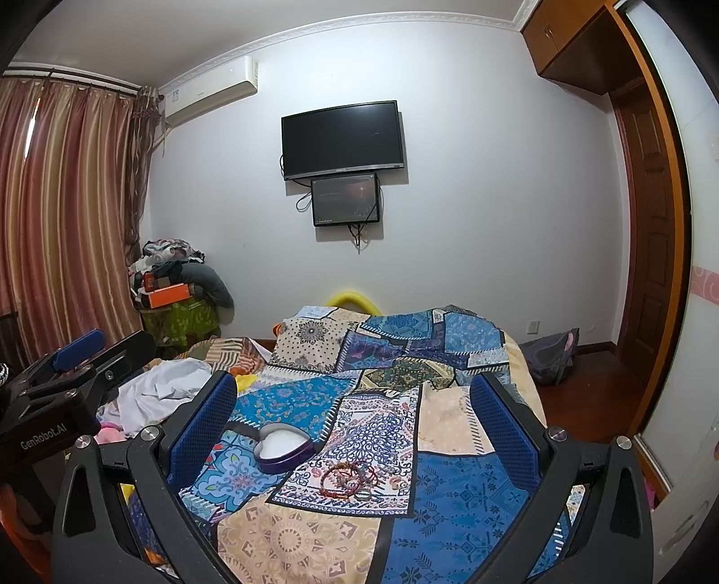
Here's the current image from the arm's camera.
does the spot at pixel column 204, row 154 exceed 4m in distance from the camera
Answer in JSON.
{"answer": false}
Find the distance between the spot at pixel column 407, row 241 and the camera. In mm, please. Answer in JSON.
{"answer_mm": 1615}
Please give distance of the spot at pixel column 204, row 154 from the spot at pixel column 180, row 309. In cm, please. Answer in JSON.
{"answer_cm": 117.7}
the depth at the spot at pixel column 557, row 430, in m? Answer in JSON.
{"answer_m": 0.065}
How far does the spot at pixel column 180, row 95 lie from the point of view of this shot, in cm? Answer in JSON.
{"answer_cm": 147.2}
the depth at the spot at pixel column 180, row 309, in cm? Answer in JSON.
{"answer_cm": 153.8}
